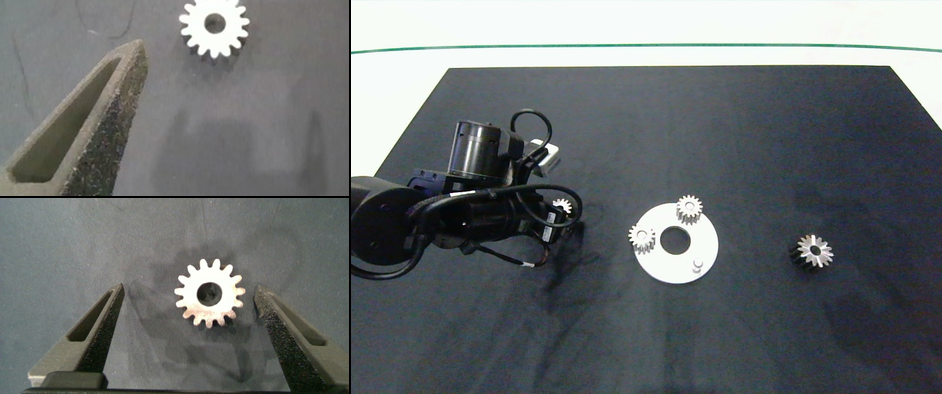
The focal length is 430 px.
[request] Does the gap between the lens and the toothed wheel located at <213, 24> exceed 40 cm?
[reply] No
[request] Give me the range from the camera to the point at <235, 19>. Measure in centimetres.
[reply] ~30.3 cm
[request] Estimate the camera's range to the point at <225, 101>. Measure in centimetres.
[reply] ~33.0 cm
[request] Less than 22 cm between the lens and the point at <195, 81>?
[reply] No
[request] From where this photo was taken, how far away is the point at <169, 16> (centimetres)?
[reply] ~33.7 cm
